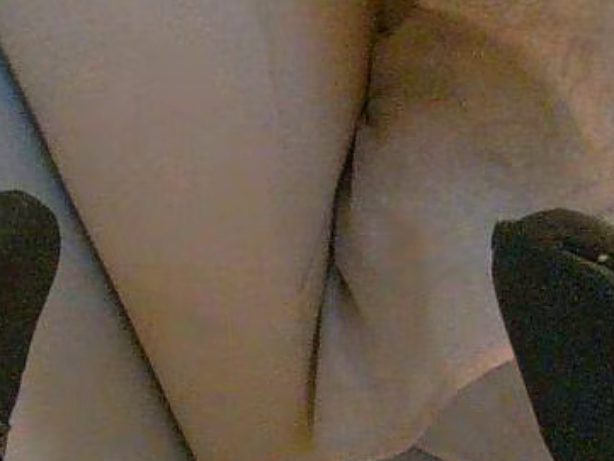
(1) depth of the surface at (225, 239)
Solution: 35.3 centimetres.
(2) Is the surface at (221, 72) nearer the camera than the surface at (320, 346) is? Yes or no?
Solution: Yes.
(3) Along the viewing direction, how far away is the surface at (216, 118)?
Solution: 29.2 centimetres.
